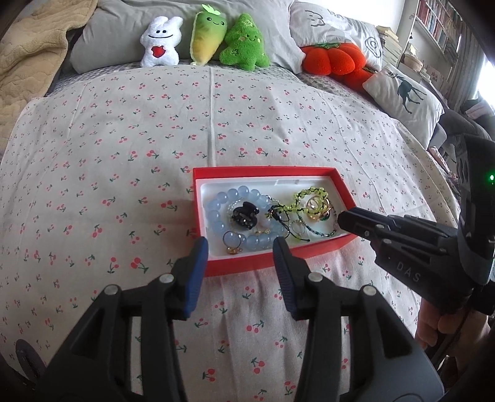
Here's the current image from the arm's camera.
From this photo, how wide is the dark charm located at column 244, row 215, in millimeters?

Best guess: 22 mm.

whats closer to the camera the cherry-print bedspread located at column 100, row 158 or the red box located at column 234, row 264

The red box is closer to the camera.

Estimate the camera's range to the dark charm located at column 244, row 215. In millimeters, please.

Roughly 169 mm.

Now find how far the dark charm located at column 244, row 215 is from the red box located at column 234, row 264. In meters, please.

0.044 m or so.

